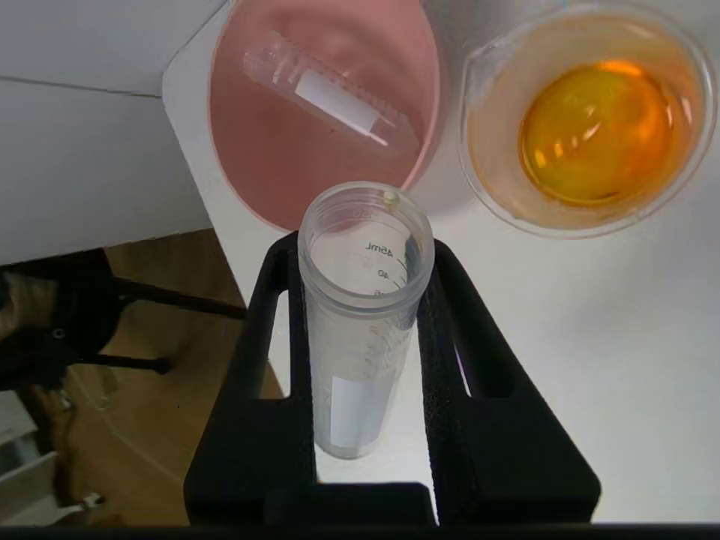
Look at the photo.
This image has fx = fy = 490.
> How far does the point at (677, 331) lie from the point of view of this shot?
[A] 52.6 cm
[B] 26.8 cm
[B]
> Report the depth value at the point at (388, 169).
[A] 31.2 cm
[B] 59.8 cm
[A]
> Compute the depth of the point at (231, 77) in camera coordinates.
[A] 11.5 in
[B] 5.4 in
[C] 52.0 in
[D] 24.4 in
[A]
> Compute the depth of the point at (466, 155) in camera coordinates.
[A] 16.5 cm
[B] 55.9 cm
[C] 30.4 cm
[C]
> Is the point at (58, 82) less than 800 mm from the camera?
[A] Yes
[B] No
[A]
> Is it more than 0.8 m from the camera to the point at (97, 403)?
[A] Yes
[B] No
[A]
